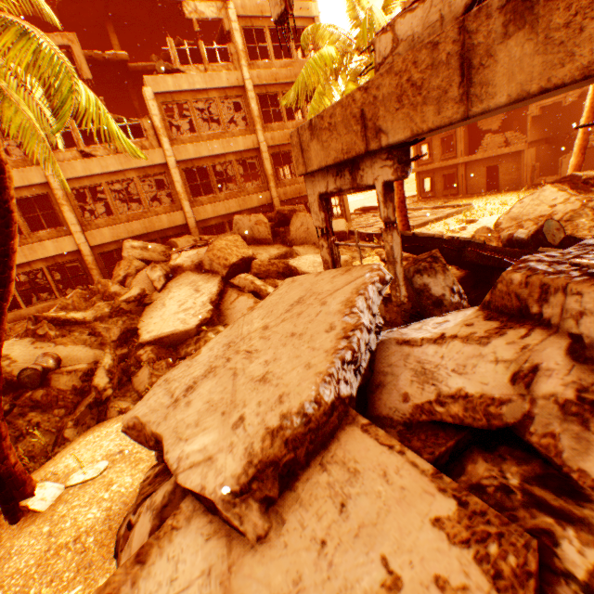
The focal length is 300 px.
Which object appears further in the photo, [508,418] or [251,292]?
[251,292]

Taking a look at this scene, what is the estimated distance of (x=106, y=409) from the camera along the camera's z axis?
686 cm

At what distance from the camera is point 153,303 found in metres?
10.5

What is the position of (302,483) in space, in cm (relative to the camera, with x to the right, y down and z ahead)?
(4, 134, 214)

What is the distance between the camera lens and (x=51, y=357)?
7469mm

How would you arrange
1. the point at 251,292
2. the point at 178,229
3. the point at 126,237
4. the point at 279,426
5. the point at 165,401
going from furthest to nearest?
the point at 178,229 > the point at 126,237 > the point at 251,292 > the point at 165,401 > the point at 279,426

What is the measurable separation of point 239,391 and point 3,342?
390 centimetres

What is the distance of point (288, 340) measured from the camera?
3.07 m

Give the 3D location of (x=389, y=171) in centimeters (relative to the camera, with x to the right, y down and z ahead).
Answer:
(105, -143, 338)

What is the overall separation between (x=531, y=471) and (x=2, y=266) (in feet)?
21.2

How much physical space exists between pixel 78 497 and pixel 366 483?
454 centimetres

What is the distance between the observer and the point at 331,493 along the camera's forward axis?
205cm

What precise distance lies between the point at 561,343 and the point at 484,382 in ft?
2.03

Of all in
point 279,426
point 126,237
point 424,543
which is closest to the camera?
point 424,543

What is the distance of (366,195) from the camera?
44250 mm

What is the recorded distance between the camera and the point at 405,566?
5.53ft

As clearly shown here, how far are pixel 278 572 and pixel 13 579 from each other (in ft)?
11.4

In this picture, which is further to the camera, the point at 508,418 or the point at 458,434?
the point at 458,434

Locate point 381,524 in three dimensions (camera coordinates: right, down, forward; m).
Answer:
(0.53, 1.42, 1.85)

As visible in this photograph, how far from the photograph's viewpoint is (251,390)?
2703 millimetres

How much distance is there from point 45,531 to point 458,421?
201 inches

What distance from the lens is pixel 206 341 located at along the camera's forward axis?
8281 mm

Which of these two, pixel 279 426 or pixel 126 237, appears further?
pixel 126 237
